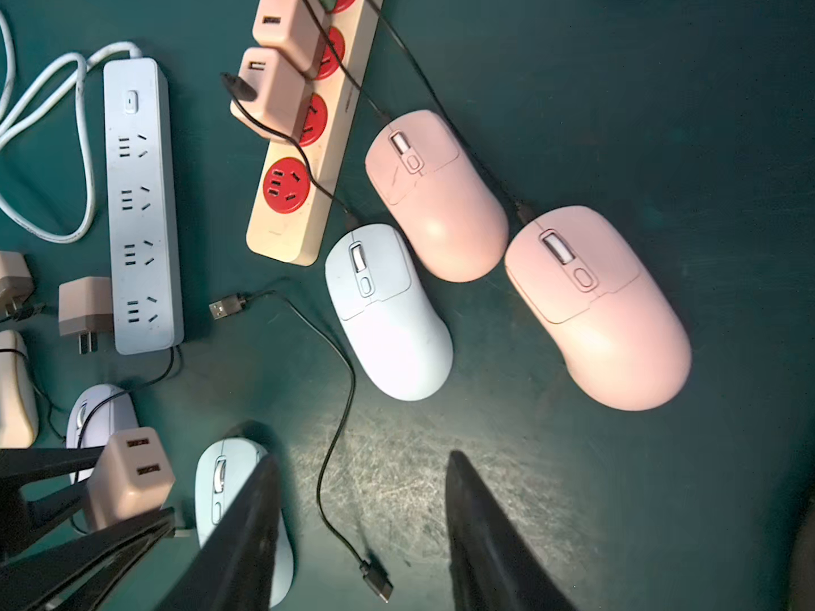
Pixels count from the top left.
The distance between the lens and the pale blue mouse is 23.2 cm.
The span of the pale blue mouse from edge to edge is 5.6 cm.
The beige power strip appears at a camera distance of 26.7 cm.
